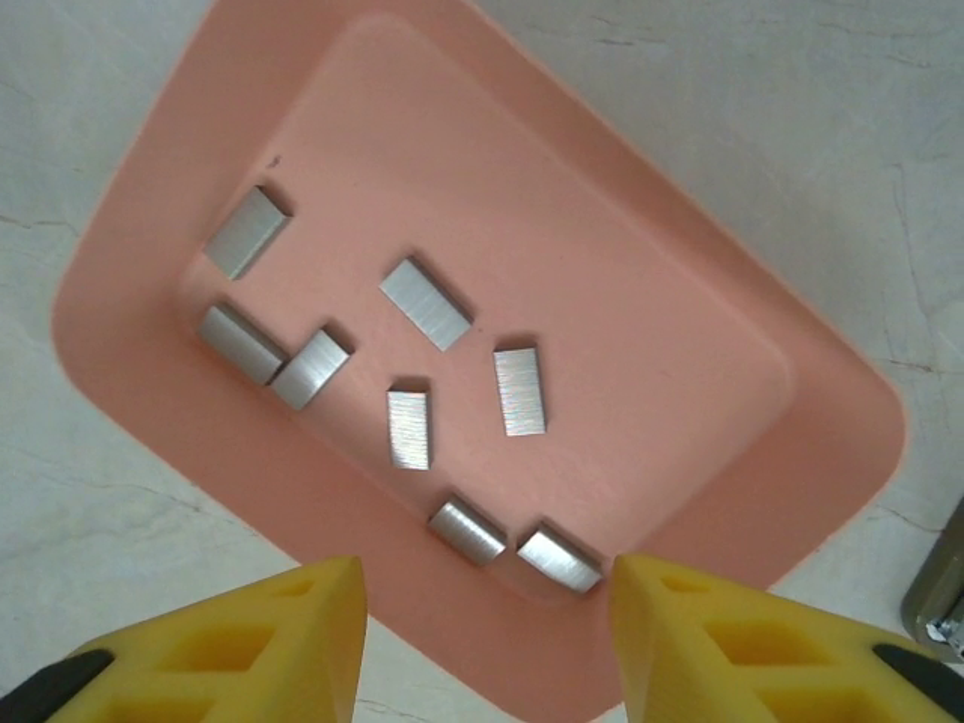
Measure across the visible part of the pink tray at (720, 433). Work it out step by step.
Physical size: about 13.1 cm
Edge pixels: (289, 554), (629, 149)
Size in pixels = sqrt((629 - 289)^2 + (554 - 149)^2) = 529 px
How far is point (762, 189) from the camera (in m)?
0.158
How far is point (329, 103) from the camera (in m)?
0.164
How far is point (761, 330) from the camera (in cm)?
16.6
